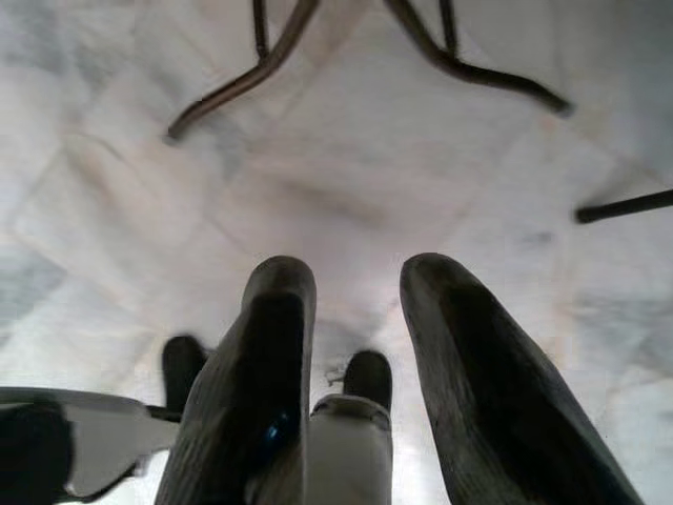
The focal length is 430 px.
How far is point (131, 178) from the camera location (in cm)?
70.1

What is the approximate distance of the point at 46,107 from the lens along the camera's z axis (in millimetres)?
749

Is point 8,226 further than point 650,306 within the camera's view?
Yes

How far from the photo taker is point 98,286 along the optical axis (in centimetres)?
68.8

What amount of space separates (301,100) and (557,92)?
411 millimetres

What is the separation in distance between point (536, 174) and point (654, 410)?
38.7cm

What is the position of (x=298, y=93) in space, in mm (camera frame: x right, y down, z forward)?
(-64, -255, 681)

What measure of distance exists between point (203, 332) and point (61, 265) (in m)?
0.274

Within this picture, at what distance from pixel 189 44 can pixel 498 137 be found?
1.749 feet

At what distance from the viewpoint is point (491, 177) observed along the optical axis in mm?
652

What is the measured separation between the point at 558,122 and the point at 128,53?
2.389 feet

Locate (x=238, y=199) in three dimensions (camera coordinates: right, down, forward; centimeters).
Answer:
(-15.9, -8.2, 67.8)

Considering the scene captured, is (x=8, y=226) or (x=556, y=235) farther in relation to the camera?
(x=8, y=226)

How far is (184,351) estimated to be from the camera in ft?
2.038

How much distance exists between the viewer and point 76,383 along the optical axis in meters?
0.668

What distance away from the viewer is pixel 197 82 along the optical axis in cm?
70.1

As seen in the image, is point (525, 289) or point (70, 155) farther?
point (70, 155)

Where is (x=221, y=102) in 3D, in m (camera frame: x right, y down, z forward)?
(-0.160, -0.204, 0.581)

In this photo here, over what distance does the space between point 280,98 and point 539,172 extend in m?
0.425

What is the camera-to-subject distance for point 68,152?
28.55 inches

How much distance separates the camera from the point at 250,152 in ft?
2.237
